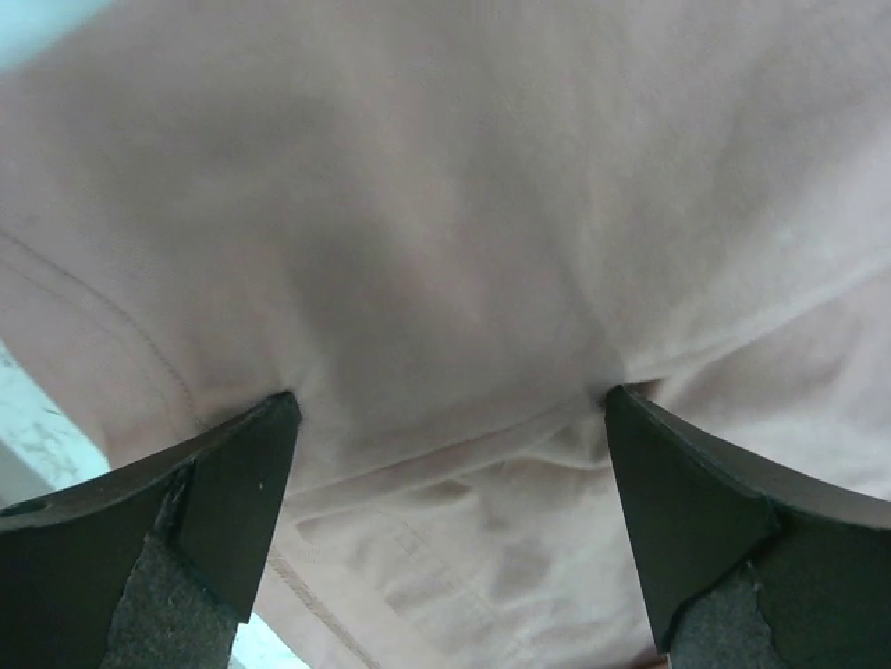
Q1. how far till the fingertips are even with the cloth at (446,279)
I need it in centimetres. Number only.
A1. 1.4

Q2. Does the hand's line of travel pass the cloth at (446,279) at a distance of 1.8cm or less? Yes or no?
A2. no

